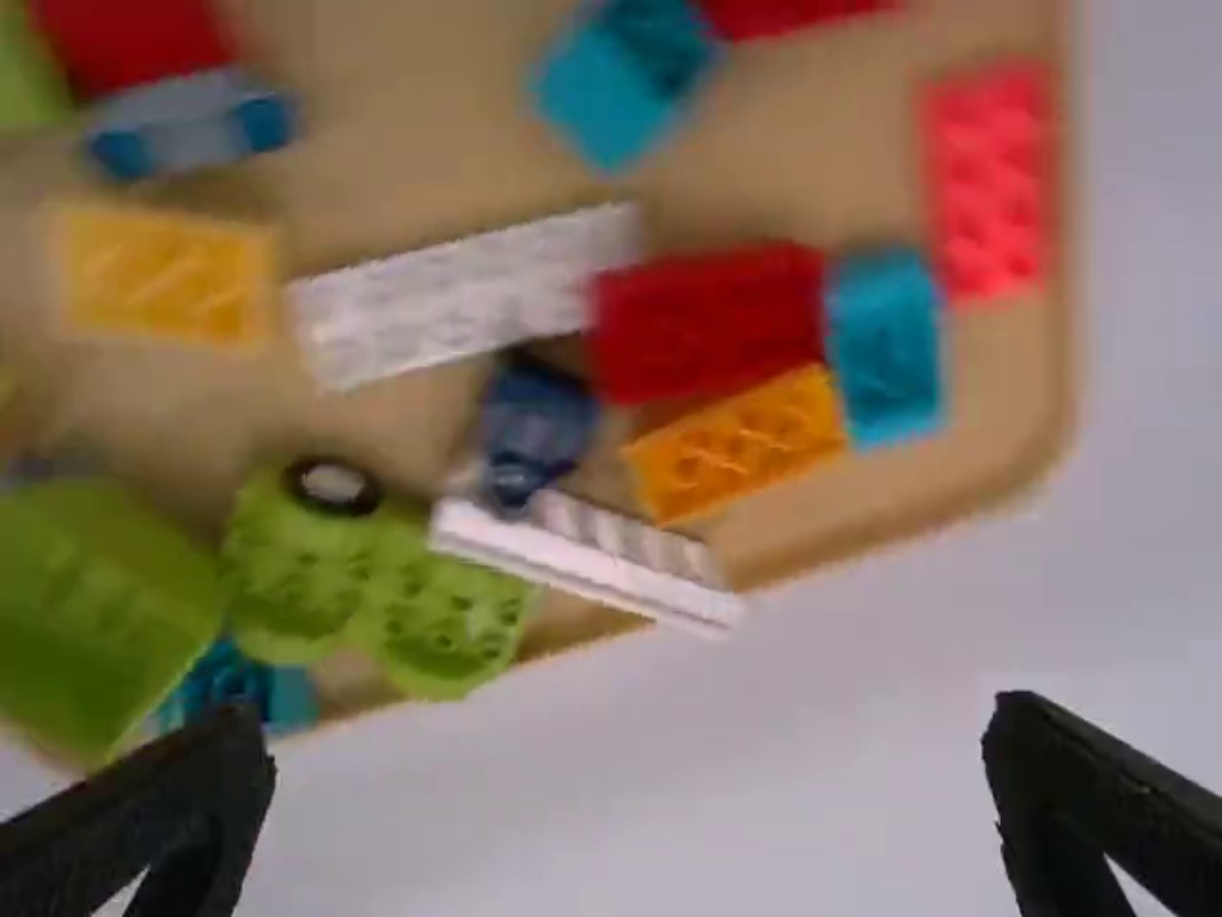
the tray seen at [426, 148] distance from lens	20.3 centimetres
real length of the small yellow block seen at [760, 438]	6.6 centimetres
distance from the small yellow block seen at [760, 438] to the tray seen at [426, 148]	12.6 centimetres
